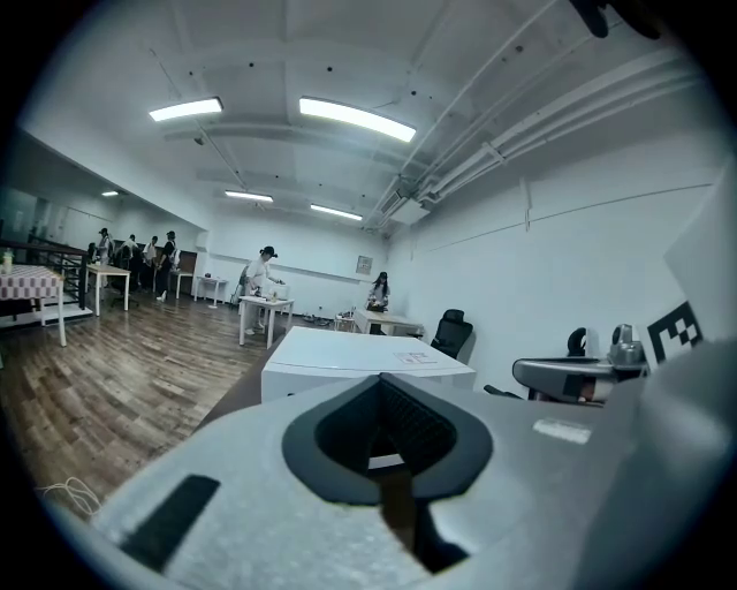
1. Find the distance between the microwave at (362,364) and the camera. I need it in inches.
approximately 12.7 inches
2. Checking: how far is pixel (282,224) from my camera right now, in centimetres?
approximately 447.5 centimetres
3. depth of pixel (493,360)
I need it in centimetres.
approximately 158.7 centimetres
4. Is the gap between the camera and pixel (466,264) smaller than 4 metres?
yep
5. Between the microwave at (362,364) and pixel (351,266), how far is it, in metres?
approximately 4.973 metres
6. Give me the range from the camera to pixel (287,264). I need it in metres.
approximately 4.618 metres
